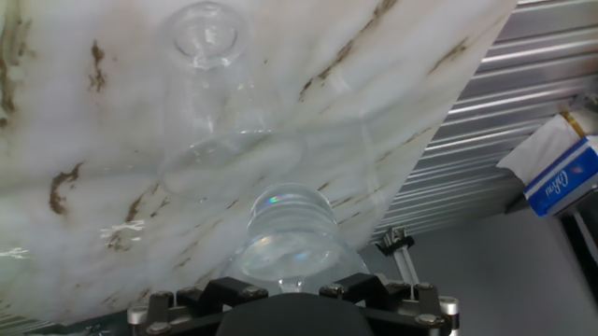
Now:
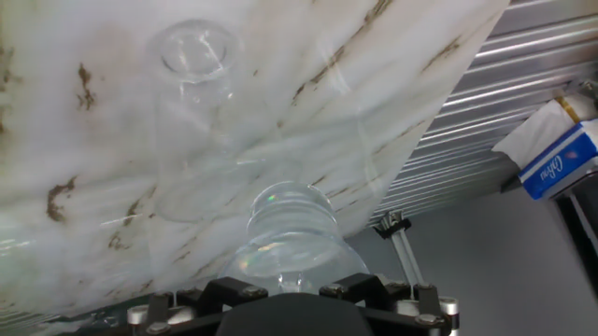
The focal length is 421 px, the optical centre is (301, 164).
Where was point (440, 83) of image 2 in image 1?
[446, 88]
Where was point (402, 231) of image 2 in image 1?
[404, 248]
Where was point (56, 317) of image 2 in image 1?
[51, 325]
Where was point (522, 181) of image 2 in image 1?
[527, 197]
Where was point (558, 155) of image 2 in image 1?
[563, 170]
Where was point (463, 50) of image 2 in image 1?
[470, 54]
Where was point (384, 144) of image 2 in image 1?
[389, 151]
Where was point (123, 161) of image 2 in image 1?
[129, 152]
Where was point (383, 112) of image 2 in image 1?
[389, 115]
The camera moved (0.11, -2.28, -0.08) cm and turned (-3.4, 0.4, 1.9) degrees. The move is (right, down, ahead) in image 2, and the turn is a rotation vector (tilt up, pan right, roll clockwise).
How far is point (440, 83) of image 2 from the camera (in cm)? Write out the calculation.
Same point in image 1: (446, 88)
Lens distortion: small
Without the rotation = (446, 88) rotated by (3.4, -0.4, -1.9) degrees = (442, 57)
Parallax in y = 57 - 83 = -26 px
Pixels from centre = 57 - 164 = -107 px
Depth = (focal length · move down - pixels from centre · move ahead) / parallax = (421 · (-2.28) - (-107) · (-0.08)) / (-26) = (-959.88 - 8.56) / (-26) = -968.44 / (-26) = 37.2 cm
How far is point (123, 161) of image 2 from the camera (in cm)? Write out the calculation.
Same point in image 1: (129, 152)
Lens distortion: small
Without the rotation = (129, 152) rotated by (3.4, -0.4, -1.9) degrees = (124, 133)
Parallax in y = 133 - 161 = -28 px
Pixels from centre = 133 - 164 = -31 px
Depth = (focal length · move down - pixels from centre · move ahead) / parallax = (421 · (-2.28) - (-31) · (-0.08)) / (-28) = (-959.88 - 2.48) / (-28) = -962.36 / (-28) = 34.4 cm
